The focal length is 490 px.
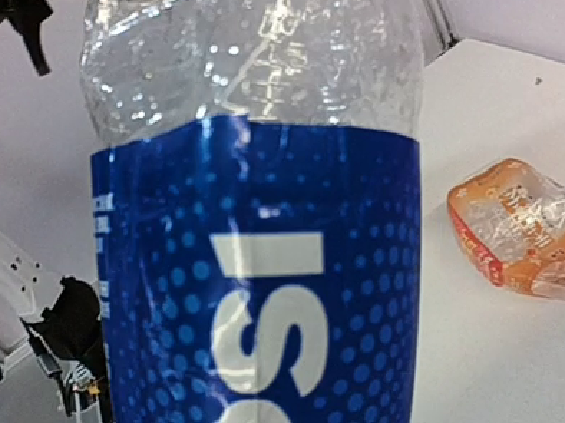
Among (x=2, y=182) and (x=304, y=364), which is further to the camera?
(x=2, y=182)

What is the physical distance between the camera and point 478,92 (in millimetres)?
686

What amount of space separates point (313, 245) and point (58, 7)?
67.9 cm

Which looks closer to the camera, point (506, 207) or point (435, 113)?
point (506, 207)

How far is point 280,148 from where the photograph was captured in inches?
2.16

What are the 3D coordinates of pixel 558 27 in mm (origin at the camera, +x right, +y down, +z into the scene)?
(411, -266, 610)

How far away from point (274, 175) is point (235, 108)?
0.036 ft

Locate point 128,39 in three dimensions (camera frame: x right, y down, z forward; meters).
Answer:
(-0.023, -0.025, 0.067)

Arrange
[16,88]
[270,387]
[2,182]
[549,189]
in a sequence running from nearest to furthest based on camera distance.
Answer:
[270,387] < [549,189] < [16,88] < [2,182]

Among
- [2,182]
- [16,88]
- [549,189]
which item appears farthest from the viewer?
[2,182]

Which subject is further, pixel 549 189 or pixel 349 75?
pixel 549 189

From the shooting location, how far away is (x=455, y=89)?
2.349 feet

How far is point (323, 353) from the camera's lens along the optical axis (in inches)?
2.22

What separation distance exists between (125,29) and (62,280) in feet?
1.770

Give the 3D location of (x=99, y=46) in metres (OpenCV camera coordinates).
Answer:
(-0.029, -0.026, 0.070)

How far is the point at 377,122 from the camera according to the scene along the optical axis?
2.58 inches

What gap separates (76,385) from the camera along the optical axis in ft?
1.835

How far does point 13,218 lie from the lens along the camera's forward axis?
0.691 m

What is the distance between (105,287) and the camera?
66 mm

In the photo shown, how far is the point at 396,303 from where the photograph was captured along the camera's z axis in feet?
0.207

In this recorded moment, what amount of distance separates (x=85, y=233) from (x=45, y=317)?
265 millimetres

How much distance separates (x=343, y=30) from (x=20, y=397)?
810 mm

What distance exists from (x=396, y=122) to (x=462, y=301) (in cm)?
43.6
